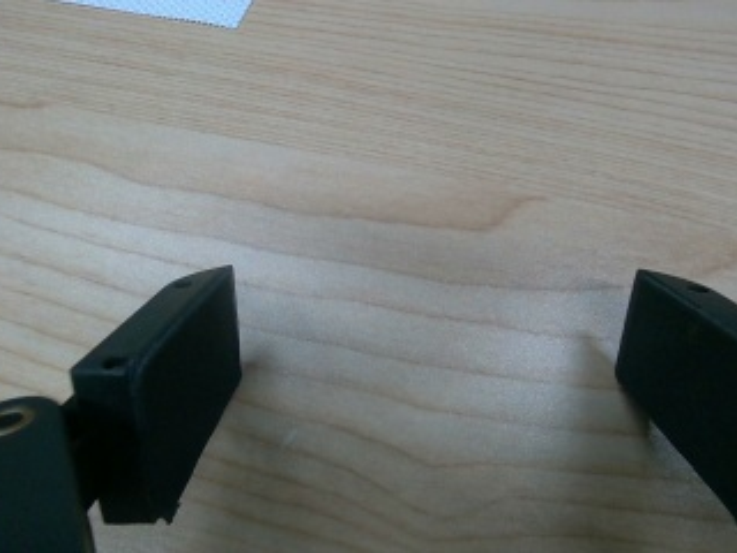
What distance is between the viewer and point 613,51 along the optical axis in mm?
194

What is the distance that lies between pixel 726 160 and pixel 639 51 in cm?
5.7

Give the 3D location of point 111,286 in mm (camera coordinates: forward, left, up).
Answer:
(160, 82, -3)

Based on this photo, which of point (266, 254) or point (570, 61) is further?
point (570, 61)

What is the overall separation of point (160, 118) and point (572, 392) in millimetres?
173

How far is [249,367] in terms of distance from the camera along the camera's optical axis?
0.146 metres

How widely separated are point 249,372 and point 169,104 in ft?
0.375

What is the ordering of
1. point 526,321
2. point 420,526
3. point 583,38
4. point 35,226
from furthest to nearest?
point 583,38
point 35,226
point 526,321
point 420,526

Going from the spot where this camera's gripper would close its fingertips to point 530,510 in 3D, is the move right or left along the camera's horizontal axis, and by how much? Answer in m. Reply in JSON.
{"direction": "right", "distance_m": 0.030}

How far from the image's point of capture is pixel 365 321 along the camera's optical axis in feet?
0.492

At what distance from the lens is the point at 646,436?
0.130 metres

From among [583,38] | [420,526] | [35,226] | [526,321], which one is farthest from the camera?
[583,38]

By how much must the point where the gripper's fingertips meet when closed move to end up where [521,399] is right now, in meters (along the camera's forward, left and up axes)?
(0.025, -0.031, -0.025)

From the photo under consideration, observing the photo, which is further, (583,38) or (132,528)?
(583,38)

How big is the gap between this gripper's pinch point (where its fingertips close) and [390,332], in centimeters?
3.7

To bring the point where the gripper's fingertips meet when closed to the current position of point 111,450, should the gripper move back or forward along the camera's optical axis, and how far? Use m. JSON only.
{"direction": "back", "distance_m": 0.041}

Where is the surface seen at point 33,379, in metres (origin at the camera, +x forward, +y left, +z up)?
(0.148, 0.099, -0.030)

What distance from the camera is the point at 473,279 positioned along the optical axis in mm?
154

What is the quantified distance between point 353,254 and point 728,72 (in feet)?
0.528

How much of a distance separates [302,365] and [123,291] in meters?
0.064

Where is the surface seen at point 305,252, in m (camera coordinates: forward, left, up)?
(0.162, 0.020, 0.008)

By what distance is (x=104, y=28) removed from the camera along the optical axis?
217 millimetres

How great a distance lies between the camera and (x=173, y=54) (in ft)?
0.681

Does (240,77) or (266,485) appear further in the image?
(240,77)

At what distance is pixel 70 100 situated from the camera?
198 mm

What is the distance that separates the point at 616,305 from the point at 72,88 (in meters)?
0.217

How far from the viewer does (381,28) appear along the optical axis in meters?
0.207
